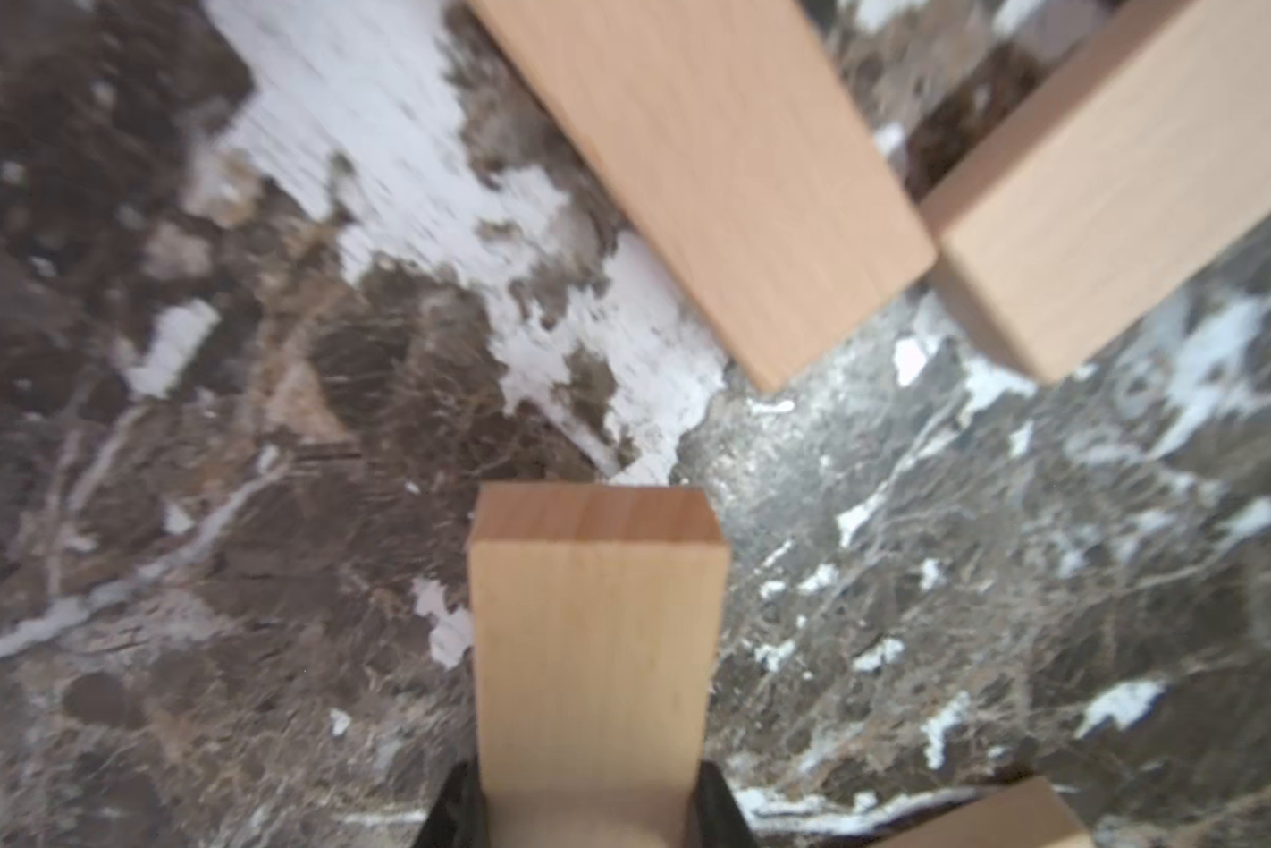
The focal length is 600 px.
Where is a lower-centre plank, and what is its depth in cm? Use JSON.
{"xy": [595, 565], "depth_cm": 6.9}
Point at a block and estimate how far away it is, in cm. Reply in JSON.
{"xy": [648, 21], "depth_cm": 7.1}
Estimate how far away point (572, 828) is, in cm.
8.5
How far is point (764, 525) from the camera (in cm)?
11.2
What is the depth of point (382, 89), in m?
0.086
